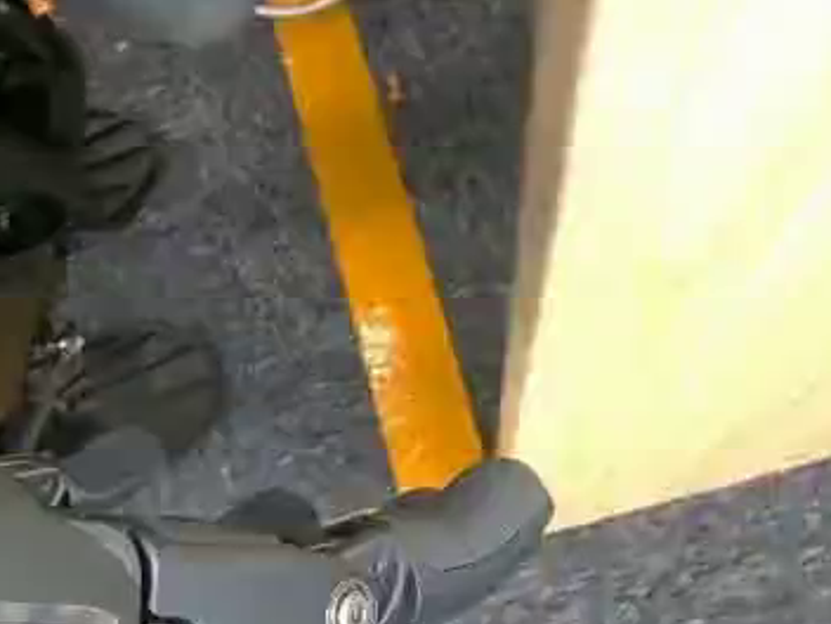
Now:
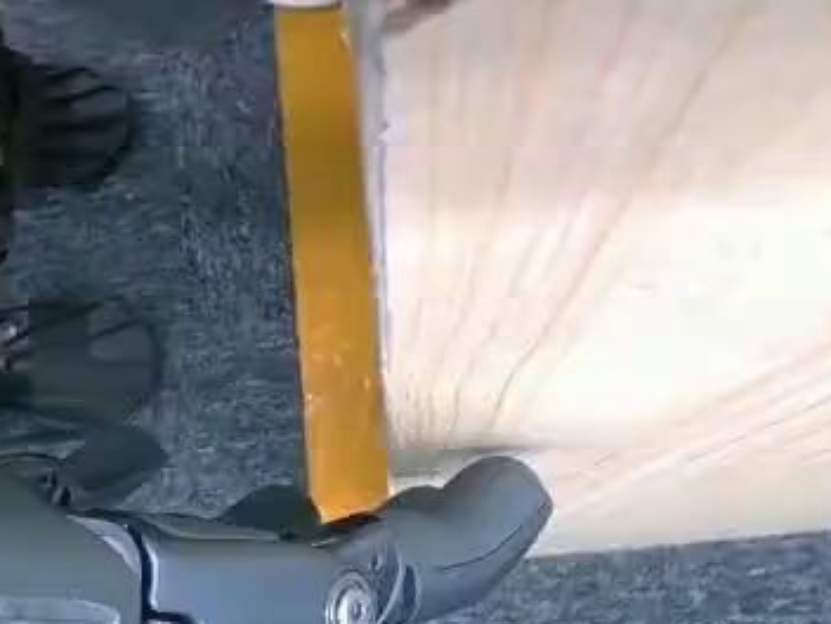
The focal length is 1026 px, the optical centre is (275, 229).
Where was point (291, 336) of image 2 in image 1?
[350, 334]
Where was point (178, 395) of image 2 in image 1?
[246, 411]
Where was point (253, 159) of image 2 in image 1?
[280, 168]
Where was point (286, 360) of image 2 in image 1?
[349, 358]
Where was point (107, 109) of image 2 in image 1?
[127, 146]
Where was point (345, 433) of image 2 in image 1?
[421, 422]
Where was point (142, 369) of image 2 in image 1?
[205, 392]
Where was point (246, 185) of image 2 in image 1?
[278, 195]
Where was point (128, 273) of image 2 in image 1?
[174, 299]
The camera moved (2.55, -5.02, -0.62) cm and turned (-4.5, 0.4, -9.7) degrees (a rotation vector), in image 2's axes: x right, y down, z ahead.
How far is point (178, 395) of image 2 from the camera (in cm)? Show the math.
Same point in image 1: (246, 411)
Lens distortion: small
With the camera's turn undone = (246, 411) rotated by (4.5, -0.4, 9.7) degrees = (216, 321)
Shift in y = 321 - 395 = -74 px
Pixels from centre = 321 - 229 = 92 px
Depth = (focal length · move down - pixels from centre · move ahead) / shift = (1026 · (-5.02) - 92 · (-0.62)) / (-74) = (-5150.52 - (-57.04)) / (-74) = -5093.48 / (-74) = 68.8 cm
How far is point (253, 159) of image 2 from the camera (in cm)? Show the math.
Same point in image 1: (280, 168)
Lens distortion: small
With the camera's turn undone = (280, 168) rotated by (4.5, -0.4, 9.7) degrees = (290, 88)
Shift in y = 88 - 159 = -71 px
Pixels from centre = 88 - 229 = -141 px
Depth = (focal length · move down - pixels from centre · move ahead) / shift = (1026 · (-5.02) - (-141) · (-0.62)) / (-71) = (-5150.52 - 87.42) / (-71) = -5237.94 / (-71) = 73.8 cm
